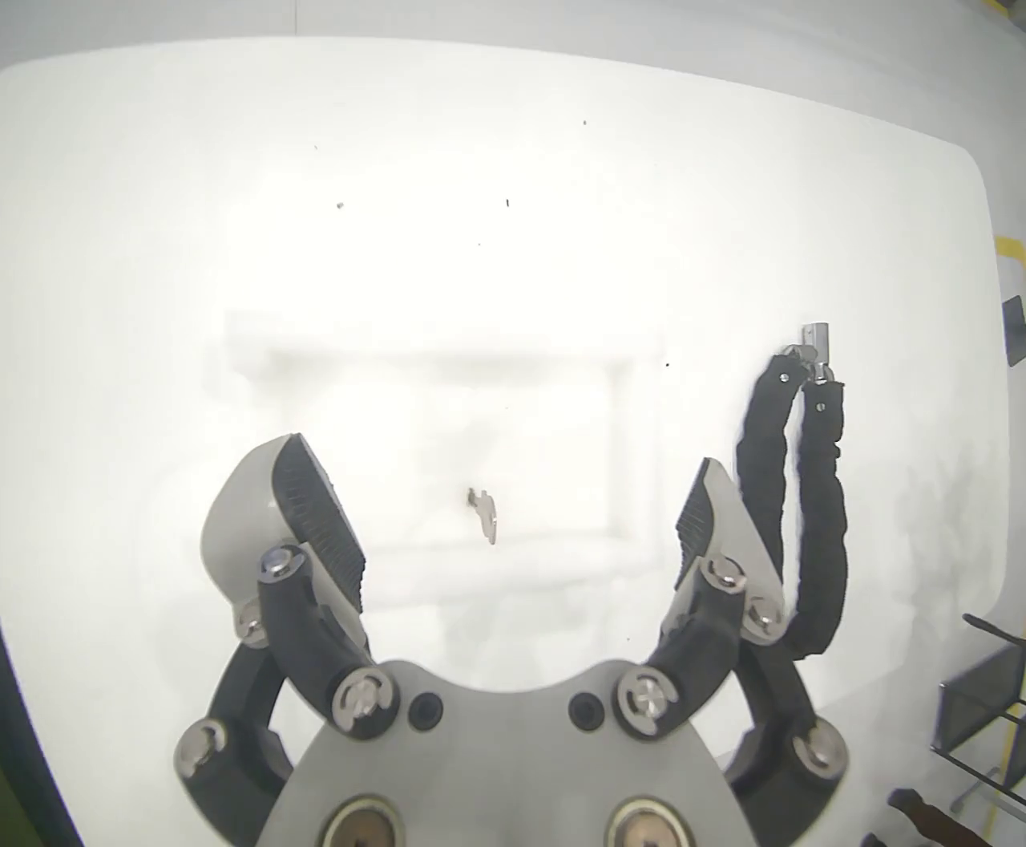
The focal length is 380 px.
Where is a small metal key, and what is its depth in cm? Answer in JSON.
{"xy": [486, 516], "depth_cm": 25.2}
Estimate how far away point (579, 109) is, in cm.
27.7
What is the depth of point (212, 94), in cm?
21.8
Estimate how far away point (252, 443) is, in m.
0.22
